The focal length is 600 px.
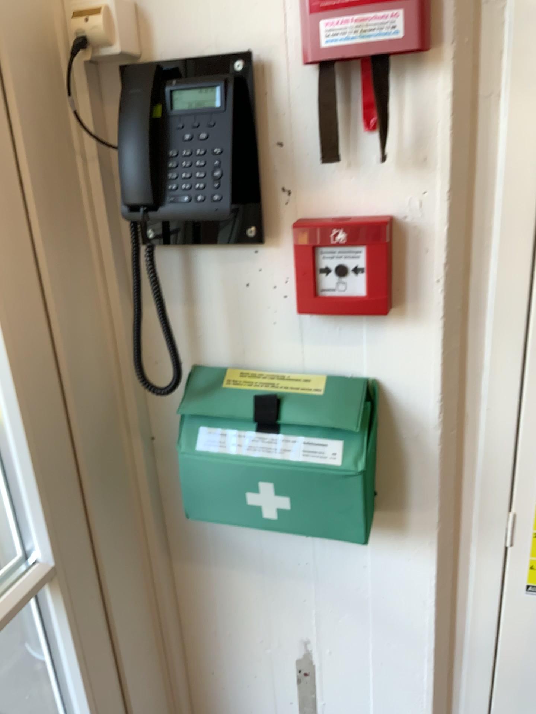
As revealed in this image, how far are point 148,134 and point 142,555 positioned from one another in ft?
2.46

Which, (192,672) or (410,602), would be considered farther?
(192,672)

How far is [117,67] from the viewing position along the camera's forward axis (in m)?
0.87

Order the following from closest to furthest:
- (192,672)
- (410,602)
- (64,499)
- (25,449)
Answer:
(25,449) < (64,499) < (410,602) < (192,672)

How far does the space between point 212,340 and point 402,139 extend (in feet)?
1.37

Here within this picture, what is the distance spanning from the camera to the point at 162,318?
92 cm

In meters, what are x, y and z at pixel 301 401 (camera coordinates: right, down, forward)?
(0.05, 0.08, 0.90)

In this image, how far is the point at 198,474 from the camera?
95 cm

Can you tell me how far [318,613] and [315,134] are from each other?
842mm

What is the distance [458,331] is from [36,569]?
0.73m

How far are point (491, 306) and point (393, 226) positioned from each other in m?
0.19

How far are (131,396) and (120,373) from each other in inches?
2.0

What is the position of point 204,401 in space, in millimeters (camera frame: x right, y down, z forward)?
(-100, 83, 950)

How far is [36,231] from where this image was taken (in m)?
0.80

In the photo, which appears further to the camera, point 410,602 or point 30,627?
point 30,627

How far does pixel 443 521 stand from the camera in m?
1.00

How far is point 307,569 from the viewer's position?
3.57ft

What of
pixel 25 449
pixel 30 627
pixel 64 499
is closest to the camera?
pixel 25 449

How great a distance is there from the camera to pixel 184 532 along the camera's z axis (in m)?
1.14

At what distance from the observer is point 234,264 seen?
92cm

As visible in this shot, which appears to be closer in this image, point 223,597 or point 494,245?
point 494,245

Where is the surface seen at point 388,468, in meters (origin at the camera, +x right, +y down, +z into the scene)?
(0.20, 0.19, 0.97)

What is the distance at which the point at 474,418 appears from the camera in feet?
3.10
